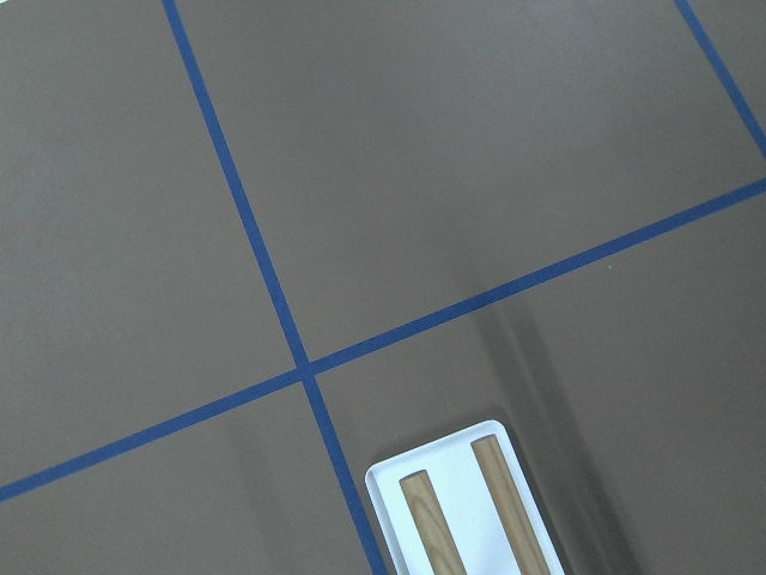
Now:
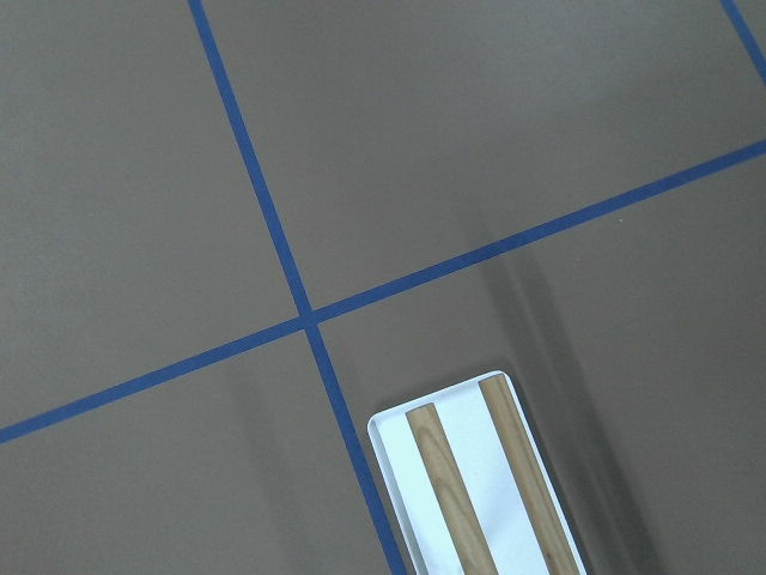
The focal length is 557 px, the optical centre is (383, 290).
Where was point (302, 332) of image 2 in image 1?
[299, 384]
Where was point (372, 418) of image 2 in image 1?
[370, 469]
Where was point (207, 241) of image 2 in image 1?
[205, 295]
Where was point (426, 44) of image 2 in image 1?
[416, 97]
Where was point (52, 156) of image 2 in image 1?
[52, 214]
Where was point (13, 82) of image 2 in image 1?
[14, 141]
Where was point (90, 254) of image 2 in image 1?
[90, 311]
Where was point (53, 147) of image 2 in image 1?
[53, 206]
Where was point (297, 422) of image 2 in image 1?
[296, 474]
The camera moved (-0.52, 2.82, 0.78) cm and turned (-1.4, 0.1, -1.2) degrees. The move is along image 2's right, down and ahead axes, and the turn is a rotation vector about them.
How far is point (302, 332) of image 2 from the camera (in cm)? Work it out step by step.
Same point in image 1: (299, 384)
Lens distortion: small
With the camera's turn undone = (299, 384) rotated by (1.4, -0.1, 1.2) degrees = (297, 368)
Parallax in y = 368 − 332 = 36 px
Pixels from centre = 368 − 290 = 78 px
Depth = (focal length × move down − pixels from centre × move ahead) ÷ parallax = (557 × 2.82 − 78 × 0.78) ÷ 36 = (1570.74 − 60.84) ÷ 36 = 1509.9 ÷ 36 = 41.9 cm
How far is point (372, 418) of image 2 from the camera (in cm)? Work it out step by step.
Same point in image 1: (370, 469)
Lens distortion: small
With the camera's turn undone = (370, 469) rotated by (1.4, -0.1, 1.2) degrees = (366, 454)
Parallax in y = 454 − 418 = 36 px
Pixels from centre = 454 − 290 = 164 px
Depth = (focal length × move down − pixels from centre × move ahead) ÷ parallax = (557 × 2.82 − 164 × 0.78) ÷ 36 = (1570.74 − 127.92) ÷ 36 = 1442.82 ÷ 36 = 40.1 cm
